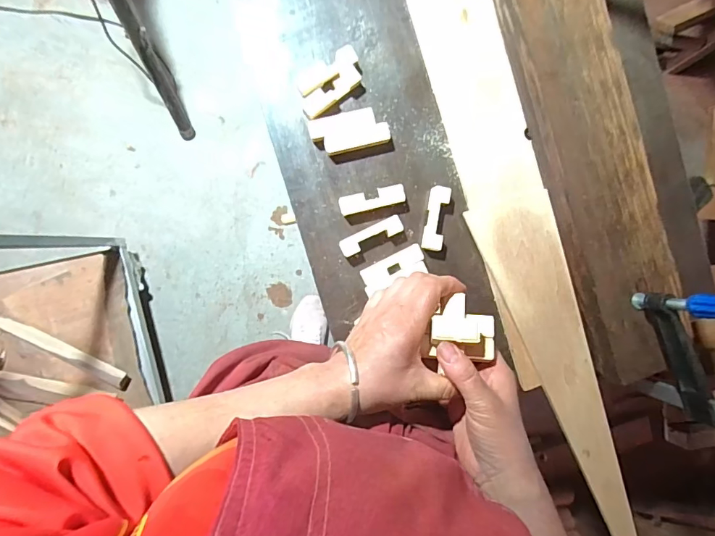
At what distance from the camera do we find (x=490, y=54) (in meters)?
0.554

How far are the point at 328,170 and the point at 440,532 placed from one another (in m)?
0.423

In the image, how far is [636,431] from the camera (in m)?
1.364

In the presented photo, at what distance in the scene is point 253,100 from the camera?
4.078 ft

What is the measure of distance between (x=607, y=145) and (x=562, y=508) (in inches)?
44.30

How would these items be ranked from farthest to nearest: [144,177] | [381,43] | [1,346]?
[144,177] → [1,346] → [381,43]

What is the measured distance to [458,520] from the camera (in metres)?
0.221

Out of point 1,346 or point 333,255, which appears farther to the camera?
point 1,346

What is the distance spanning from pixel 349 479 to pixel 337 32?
0.505 m

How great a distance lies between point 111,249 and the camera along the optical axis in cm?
110.6

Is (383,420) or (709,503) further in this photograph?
(709,503)

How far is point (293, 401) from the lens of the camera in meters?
0.353

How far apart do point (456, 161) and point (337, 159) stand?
0.150 m

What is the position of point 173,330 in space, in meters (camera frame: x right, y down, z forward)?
(-0.514, 0.175, 1.270)

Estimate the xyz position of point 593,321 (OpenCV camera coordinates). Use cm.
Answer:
(29.7, 6.8, 54.7)

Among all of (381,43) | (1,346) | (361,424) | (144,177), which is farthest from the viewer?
(144,177)

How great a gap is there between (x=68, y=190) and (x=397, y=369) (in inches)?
47.24

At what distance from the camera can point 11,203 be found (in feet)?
3.867

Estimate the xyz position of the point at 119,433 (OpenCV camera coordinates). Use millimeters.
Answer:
(-158, 110, 302)

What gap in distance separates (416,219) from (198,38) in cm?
100.9

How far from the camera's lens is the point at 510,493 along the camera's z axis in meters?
0.358

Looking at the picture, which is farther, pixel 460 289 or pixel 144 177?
pixel 144 177

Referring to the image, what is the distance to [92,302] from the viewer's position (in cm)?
108.8
